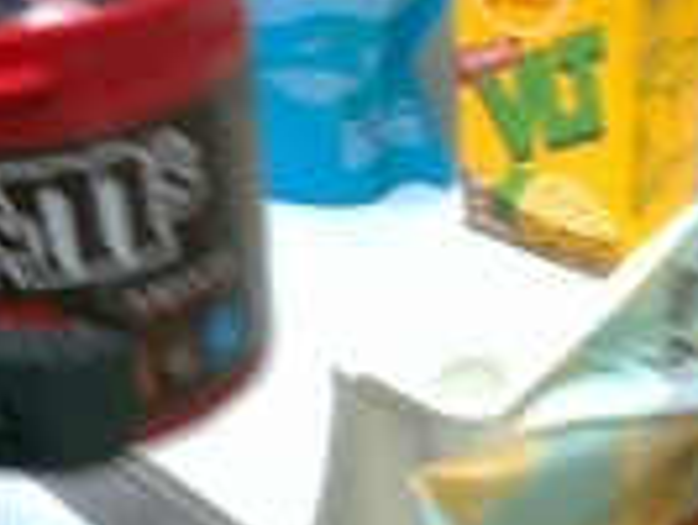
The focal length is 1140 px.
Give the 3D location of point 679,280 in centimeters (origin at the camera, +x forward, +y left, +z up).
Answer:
(20.0, -5.7, -0.4)

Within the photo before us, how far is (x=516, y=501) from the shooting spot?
0.198 metres

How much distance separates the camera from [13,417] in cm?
17.0

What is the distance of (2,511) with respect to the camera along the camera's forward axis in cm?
31.2

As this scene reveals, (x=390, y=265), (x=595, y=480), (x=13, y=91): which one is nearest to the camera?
(x=13, y=91)

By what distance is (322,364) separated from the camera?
349 mm

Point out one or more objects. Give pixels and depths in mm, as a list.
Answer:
- jar (39, 139): 162 mm

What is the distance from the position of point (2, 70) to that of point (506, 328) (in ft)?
0.731

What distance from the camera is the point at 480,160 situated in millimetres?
378

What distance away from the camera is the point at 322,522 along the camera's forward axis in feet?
0.803

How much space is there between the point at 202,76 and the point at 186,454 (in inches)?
6.92

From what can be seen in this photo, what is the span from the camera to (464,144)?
0.380 metres

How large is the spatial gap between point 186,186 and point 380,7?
21.3cm

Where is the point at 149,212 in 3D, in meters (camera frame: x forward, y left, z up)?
(0.174, 0.031, 0.007)

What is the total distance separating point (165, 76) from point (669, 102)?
0.211m

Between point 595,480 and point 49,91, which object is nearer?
point 49,91

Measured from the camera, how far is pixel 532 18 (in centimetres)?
33.6
